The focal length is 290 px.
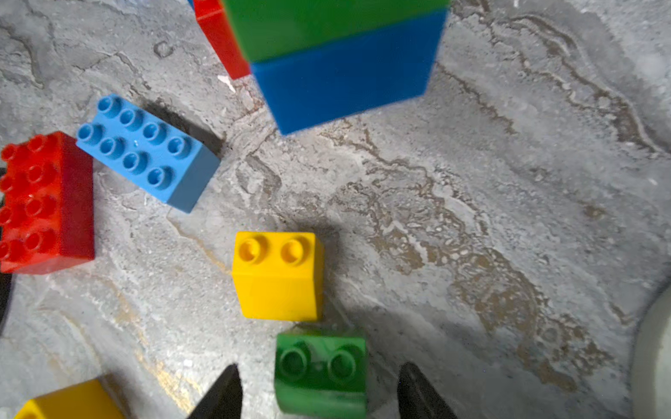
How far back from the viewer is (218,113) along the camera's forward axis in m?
0.161

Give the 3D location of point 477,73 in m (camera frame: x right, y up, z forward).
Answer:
(0.071, 0.064, 0.151)

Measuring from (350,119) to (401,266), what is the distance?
7.4 cm

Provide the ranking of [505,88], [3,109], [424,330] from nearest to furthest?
[424,330], [505,88], [3,109]

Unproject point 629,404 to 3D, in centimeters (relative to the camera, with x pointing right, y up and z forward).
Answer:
(10.9, -6.8, 11.1)

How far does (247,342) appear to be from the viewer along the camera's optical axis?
0.422ft

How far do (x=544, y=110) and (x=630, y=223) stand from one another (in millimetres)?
58

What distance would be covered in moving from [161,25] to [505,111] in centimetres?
20.6

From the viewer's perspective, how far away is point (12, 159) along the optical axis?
138 mm

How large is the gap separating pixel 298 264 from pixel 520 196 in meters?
0.103

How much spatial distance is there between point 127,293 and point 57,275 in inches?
1.72

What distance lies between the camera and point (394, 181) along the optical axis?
14.1 centimetres

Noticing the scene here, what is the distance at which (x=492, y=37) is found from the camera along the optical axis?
0.156m

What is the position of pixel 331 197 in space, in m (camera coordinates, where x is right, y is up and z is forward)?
(-0.002, 0.005, 0.142)

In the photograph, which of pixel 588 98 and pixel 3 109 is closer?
pixel 588 98

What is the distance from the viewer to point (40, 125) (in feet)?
0.564

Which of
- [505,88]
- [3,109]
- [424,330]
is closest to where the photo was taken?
[424,330]

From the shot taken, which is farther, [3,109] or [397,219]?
[3,109]

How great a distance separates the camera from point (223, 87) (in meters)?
0.165

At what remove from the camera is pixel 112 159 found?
137 mm

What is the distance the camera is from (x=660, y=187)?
129 mm

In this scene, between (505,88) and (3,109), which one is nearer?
(505,88)

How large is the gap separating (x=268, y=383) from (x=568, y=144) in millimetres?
168
